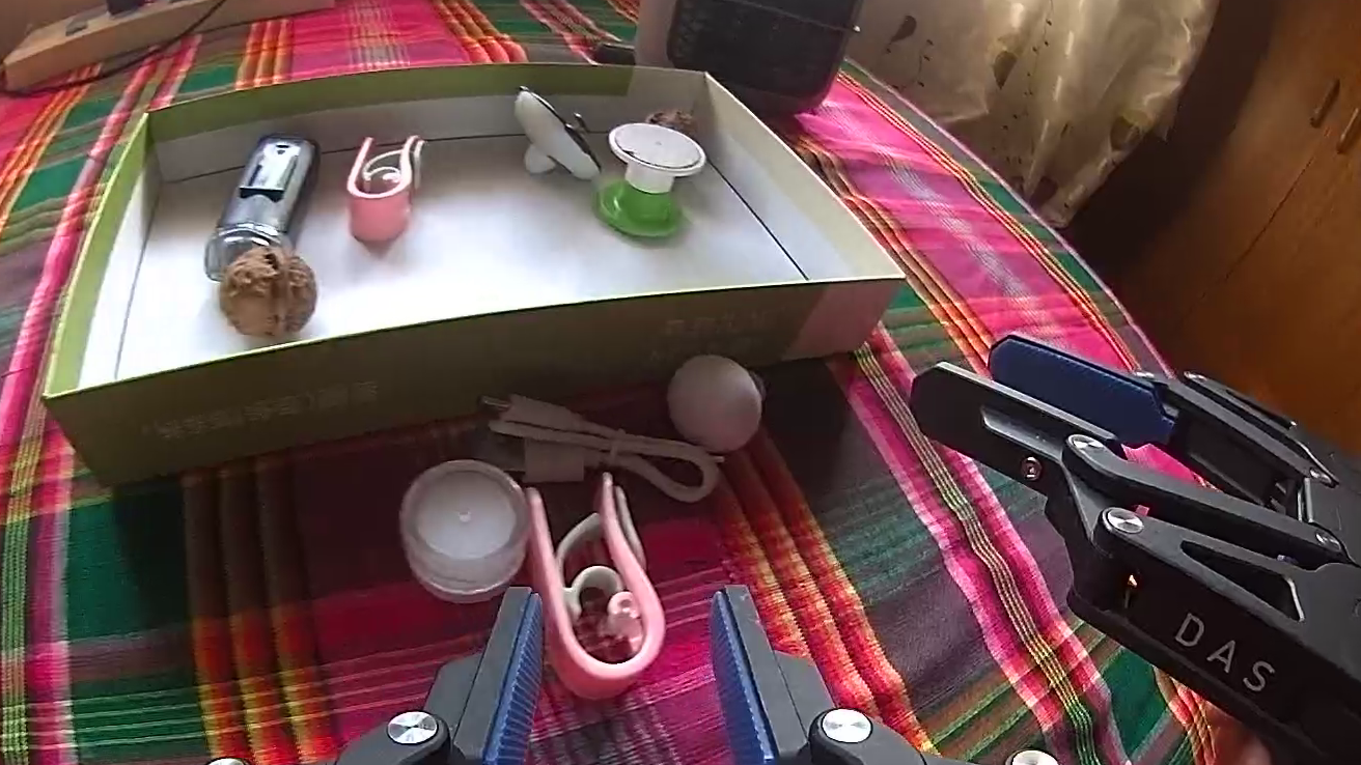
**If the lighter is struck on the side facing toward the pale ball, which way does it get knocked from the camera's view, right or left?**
Left

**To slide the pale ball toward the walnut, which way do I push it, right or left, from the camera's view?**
Left

